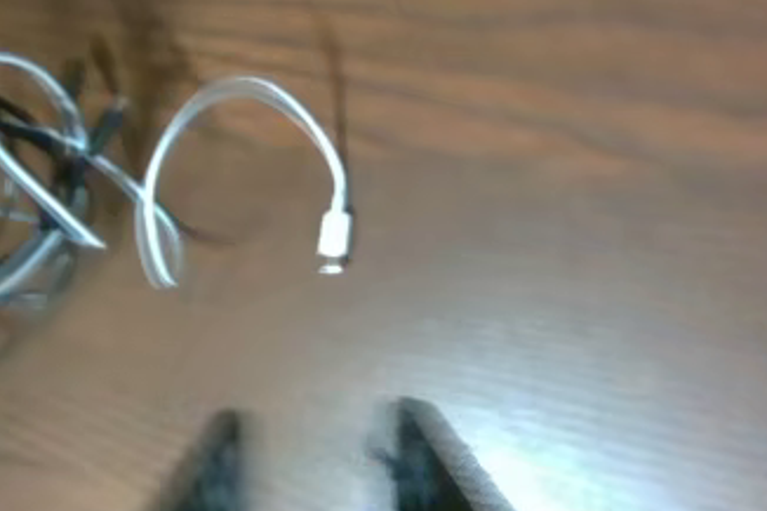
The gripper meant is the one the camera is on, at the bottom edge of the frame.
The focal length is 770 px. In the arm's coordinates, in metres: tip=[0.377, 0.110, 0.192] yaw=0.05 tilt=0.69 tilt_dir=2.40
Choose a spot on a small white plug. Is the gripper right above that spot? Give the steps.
Small white plug: pixel (335, 246)
Spot straight below the gripper: (590, 330)
Gap right in the image: about -0.101 m
Gap up in the image: about 0.029 m
Image right, in the arm's axes = (cos(yaw), sin(yaw)) = (cos(0.05), sin(0.05)) = (0.999, 0.050)
Image up, in the arm's axes = (-sin(yaw), cos(yaw)) = (-0.050, 0.999)
Move = gap right * image right + gap up * image up = -0.101 * (0.999, 0.050) + 0.029 * (-0.050, 0.999) = (-0.102, 0.024) m
New position = tip + move = (0.377, 0.110) + (-0.102, 0.024) = (0.275, 0.134) m
Distance to move = sqrt((-0.102)^2 + 0.024^2) = 0.105 m
Lined up (within 0.02 m)? 0.105 >= 0.02, so no
